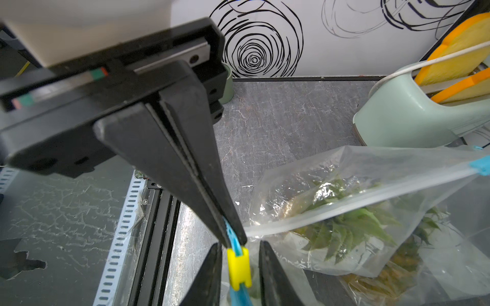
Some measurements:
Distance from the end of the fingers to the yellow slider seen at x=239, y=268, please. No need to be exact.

2 cm

